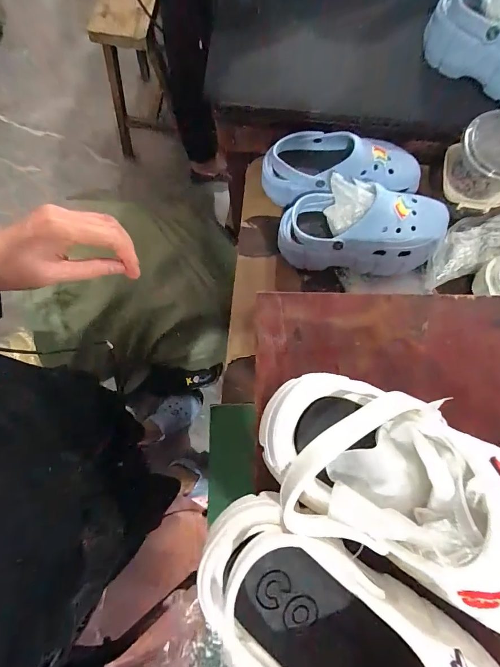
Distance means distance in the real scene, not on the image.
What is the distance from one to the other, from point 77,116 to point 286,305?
1.608m

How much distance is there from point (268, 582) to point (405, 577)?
11.4cm

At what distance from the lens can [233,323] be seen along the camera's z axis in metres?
0.608

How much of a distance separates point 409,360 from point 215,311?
0.716m

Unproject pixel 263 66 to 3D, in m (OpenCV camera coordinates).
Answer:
(0.024, -0.463, 0.611)

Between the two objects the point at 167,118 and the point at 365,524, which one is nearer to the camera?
the point at 365,524

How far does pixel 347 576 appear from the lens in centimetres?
23.0

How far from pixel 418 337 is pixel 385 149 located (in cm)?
39.0

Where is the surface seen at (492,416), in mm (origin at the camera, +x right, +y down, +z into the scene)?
(206, 70, 303)

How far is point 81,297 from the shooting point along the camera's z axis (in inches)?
40.19

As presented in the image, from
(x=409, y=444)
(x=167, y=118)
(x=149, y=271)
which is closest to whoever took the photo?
(x=409, y=444)

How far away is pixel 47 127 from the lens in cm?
148.4

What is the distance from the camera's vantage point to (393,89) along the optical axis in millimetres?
657

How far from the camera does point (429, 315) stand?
330 mm

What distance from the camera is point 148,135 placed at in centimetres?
135.1

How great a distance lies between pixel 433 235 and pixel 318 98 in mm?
356

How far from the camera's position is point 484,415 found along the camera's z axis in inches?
11.93

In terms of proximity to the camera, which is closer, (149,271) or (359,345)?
(359,345)

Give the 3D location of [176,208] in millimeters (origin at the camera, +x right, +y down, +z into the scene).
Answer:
(-225, -385, 1086)

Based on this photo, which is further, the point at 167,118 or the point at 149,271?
the point at 167,118

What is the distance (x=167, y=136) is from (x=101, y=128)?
0.998ft

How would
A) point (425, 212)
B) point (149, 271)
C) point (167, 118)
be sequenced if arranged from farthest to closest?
point (167, 118), point (149, 271), point (425, 212)

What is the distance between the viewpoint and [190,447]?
3.896ft
